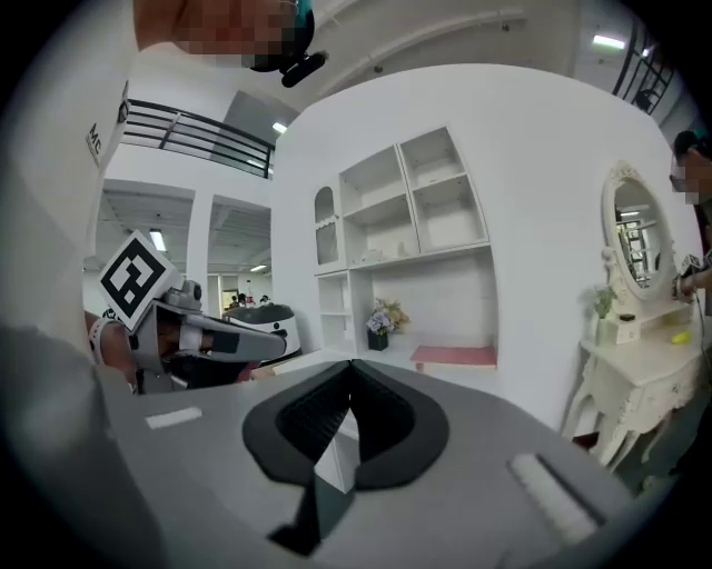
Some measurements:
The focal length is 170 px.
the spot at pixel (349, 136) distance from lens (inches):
55.4
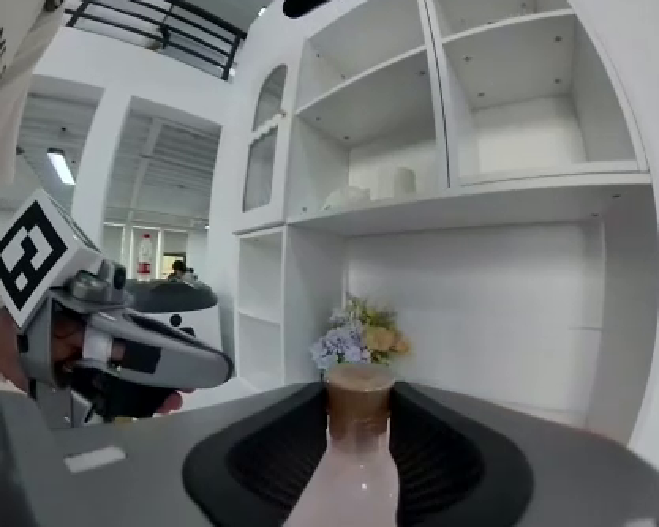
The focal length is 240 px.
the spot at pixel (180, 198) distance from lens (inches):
167.1
